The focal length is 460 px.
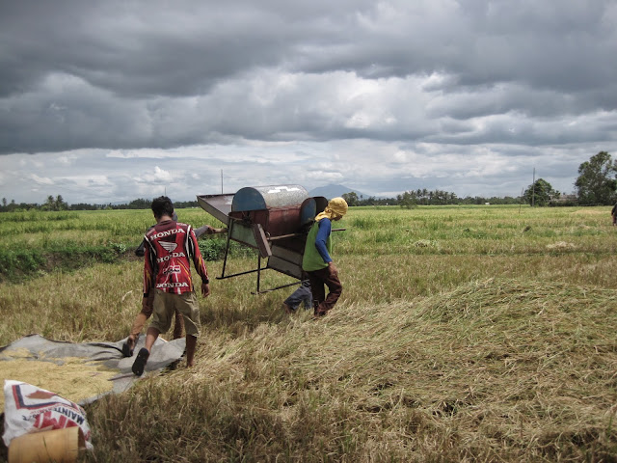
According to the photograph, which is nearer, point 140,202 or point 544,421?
point 544,421

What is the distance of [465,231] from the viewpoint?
1836 cm

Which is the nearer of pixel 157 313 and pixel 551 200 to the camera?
pixel 157 313

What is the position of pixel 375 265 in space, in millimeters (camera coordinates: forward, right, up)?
(10141, 1475, -753)

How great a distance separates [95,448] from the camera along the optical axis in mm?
2844

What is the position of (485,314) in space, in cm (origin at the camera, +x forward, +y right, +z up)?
(479, 184, -87)

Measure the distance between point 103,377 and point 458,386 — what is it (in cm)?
302

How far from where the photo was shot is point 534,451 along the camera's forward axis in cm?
292

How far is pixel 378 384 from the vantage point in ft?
12.6

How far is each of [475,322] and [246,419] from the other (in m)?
2.64

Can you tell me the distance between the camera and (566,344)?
4.13m

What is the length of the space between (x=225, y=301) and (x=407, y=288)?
2.90 meters

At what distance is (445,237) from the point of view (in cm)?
1678

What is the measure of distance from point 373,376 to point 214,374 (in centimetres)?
139

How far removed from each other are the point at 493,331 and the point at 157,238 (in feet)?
10.8

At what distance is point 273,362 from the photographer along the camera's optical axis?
13.6ft

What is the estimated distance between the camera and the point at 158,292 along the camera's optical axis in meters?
4.22

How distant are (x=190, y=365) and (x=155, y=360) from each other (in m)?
0.37

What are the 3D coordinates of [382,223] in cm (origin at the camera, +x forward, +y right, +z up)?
(2292, 367, 41)

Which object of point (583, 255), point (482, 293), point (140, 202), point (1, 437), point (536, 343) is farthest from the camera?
point (140, 202)

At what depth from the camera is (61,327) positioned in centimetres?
553

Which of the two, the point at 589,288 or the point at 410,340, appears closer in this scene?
the point at 410,340

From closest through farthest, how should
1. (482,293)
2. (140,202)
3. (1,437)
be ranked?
(1,437) → (482,293) → (140,202)
